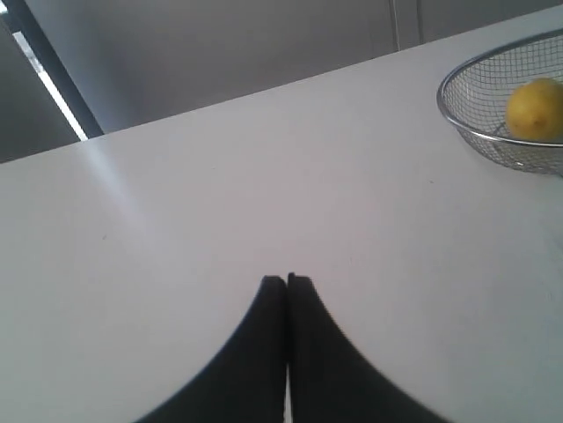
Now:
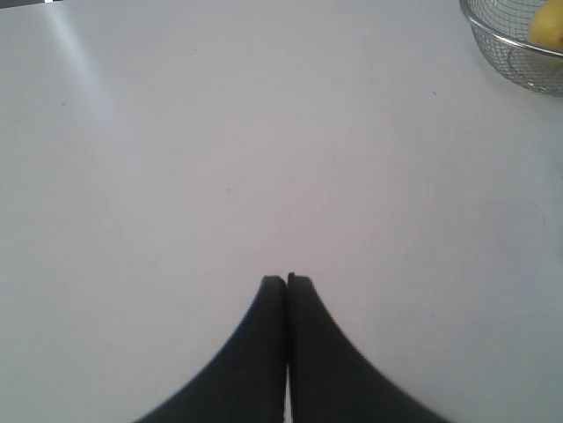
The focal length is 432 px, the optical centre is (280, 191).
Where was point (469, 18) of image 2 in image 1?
[449, 119]
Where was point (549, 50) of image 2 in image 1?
[525, 141]
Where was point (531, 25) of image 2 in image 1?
[507, 111]
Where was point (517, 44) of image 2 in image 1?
[494, 138]
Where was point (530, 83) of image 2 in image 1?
[520, 163]
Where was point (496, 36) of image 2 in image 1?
[474, 133]
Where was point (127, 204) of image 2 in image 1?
[172, 327]
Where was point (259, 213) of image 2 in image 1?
hidden
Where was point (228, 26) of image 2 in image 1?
[240, 141]
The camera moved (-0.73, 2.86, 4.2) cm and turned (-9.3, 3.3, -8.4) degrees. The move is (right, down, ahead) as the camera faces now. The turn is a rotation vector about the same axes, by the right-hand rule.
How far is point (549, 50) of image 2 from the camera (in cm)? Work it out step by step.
Match in image 1: (525, 141)
Lens distortion: small
With the camera's turn undone = (525, 141) rotated by (9.3, -3.3, 8.4) degrees = (509, 106)
Shift in y = 106 − 50 = 56 px
Pixels from centre = 106 − 191 = -85 px
Depth = (focal length × move down − pixels from centre × move ahead) ÷ shift = (432 × 2.86 − (-85) × 4.2) ÷ 56 = (1235.52 − (-357)) ÷ 56 = 1592.52 ÷ 56 = 28.4 cm
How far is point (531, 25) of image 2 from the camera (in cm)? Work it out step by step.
Match in image 1: (507, 111)
Lens distortion: small
With the camera's turn undone = (507, 111) rotated by (9.3, -3.3, 8.4) degrees = (498, 73)
Shift in y = 73 − 25 = 48 px
Pixels from centre = 73 − 191 = -118 px
Depth = (focal length × move down − pixels from centre × move ahead) ÷ shift = (432 × 2.86 − (-118) × 4.2) ÷ 48 = (1235.52 − (-495.6)) ÷ 48 = 1731.12 ÷ 48 = 36.1 cm
